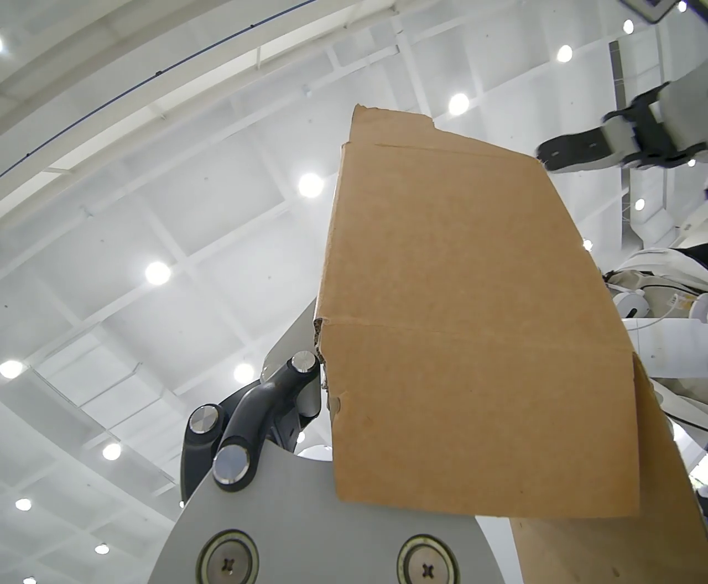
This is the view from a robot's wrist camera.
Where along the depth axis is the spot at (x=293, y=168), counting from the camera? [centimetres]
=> 299.6 cm
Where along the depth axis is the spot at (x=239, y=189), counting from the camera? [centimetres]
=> 304.0 cm
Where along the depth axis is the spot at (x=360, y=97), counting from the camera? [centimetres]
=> 279.9 cm
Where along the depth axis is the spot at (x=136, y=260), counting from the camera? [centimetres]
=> 323.5 cm
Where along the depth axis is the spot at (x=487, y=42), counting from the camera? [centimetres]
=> 262.7 cm
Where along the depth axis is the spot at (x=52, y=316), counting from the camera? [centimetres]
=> 331.4 cm
